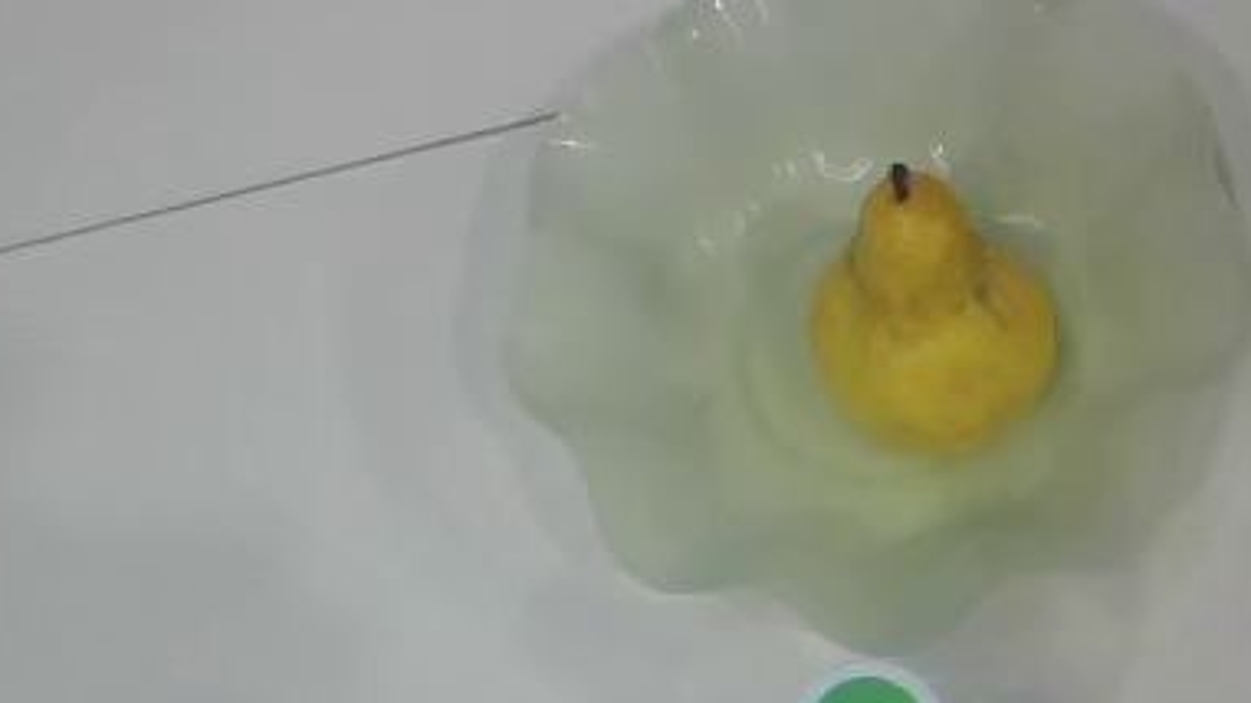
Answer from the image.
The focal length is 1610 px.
Is it false that the pear sits right of the photo's centre? Format: JSON Answer: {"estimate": "no"}
Does the right half of the photo contain less or more of the pear than the left half? Format: JSON Answer: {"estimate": "more"}
